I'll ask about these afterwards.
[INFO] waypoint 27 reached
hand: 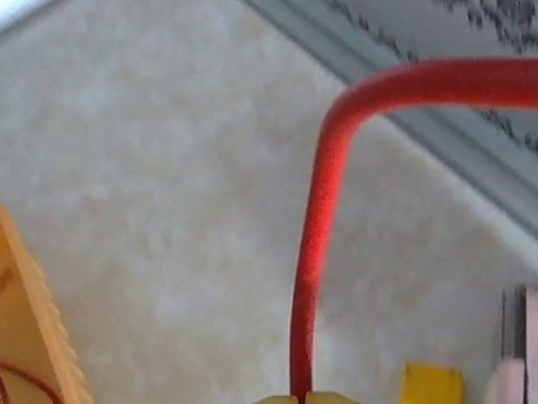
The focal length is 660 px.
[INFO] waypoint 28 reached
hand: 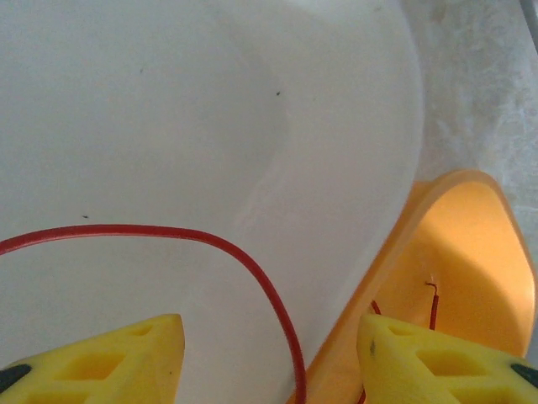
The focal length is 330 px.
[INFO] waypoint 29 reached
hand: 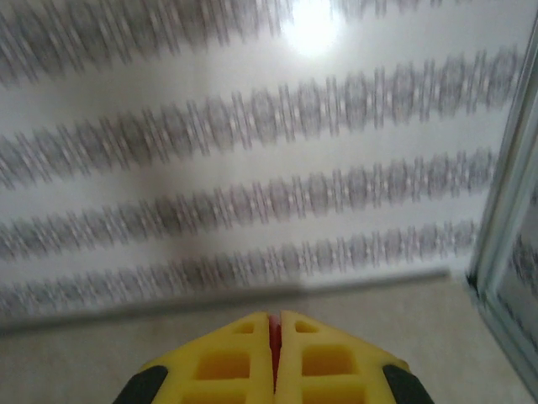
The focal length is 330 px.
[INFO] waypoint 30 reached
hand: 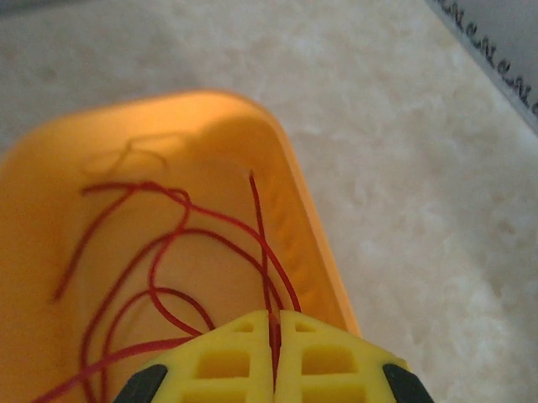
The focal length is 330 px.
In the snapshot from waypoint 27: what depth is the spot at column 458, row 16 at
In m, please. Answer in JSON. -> {"result_m": 0.425}
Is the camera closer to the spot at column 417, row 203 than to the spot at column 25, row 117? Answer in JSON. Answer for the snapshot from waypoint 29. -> {"result": false}
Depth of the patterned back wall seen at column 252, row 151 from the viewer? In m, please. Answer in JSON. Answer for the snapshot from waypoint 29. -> {"result_m": 0.462}
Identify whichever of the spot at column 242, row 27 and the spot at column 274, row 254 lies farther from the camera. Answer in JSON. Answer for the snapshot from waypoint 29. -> {"result": "spot at column 274, row 254"}
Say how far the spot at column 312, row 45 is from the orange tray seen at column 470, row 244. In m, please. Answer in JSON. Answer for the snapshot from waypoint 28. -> {"result_m": 0.148}
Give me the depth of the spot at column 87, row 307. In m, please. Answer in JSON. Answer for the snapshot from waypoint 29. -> {"result_m": 0.640}
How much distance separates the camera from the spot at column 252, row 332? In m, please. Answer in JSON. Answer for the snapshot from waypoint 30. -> {"result_m": 0.077}
